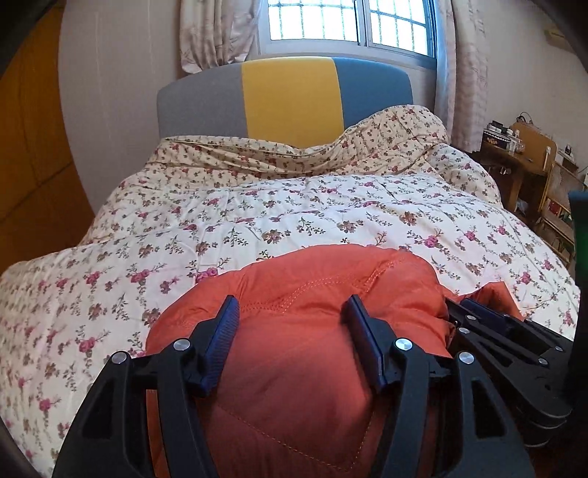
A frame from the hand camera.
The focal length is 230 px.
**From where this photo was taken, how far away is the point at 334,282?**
0.127 m

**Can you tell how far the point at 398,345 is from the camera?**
0.071 m

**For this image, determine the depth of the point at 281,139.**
0.784 m

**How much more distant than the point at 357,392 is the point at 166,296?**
0.162 m

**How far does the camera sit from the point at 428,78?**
0.878 m

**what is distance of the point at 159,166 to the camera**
0.727 m

